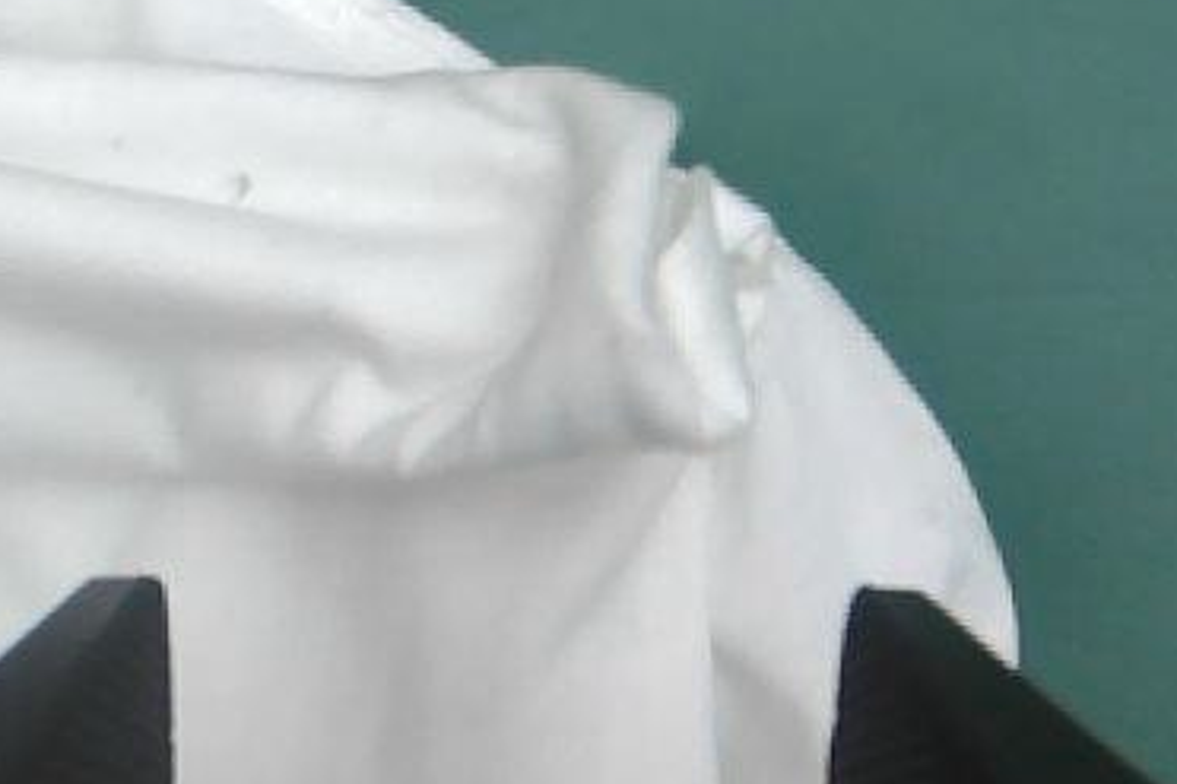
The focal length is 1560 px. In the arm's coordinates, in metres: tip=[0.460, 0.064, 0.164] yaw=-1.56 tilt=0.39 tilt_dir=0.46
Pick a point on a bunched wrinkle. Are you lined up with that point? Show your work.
Bunched wrinkle: pixel (632, 274)
Spot straight below the gripper: (591, 542)
Offset right in the picture ≈ 0.007 m
Offset up in the picture ≈ 0.033 m
Picture right, in the arm's axes = (cos(yaw), sin(yaw)) = (cos(-1.56), sin(-1.56)) = (0.011, -1.000)
Picture up, in the arm's axes = (-sin(yaw), cos(yaw)) = (1.000, 0.011)
Move = offset right × picture right + offset up × picture up = 0.007 × (0.011, -1.000) + 0.033 × (1.000, 0.011) = (0.033, -0.007) m
Target = tip + move = (0.460, 0.064) + (0.033, -0.007) = (0.493, 0.057) m
Distance to move = √(0.033² + (-0.007)²) = 0.034 m
Lined up (within 0.02 m)? 0.034 ≥ 0.02, so no
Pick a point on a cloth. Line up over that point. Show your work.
Cloth: pixel (112, 325)
Spot straight below the gripper: (591, 542)
Offset right in the picture ≈ -0.055 m
Offset up in the picture ≈ 0.026 m
Picture right, in the arm's axes = (cos(yaw), sin(yaw)) = (cos(-1.56), sin(-1.56)) = (0.011, -1.000)
Picture up, in the arm's axes = (-sin(yaw), cos(yaw)) = (1.000, 0.011)
Move = offset right × picture right + offset up × picture up = -0.055 × (0.011, -1.000) + 0.026 × (1.000, 0.011) = (0.025, 0.055) m
Target = tip + move = (0.460, 0.064) + (0.025, 0.055) = (0.485, 0.119) m
Distance to move = √(0.025² + 0.055²) = 0.060 m
Lined up already (within 0.02 m)? 0.060 ≥ 0.02, so no
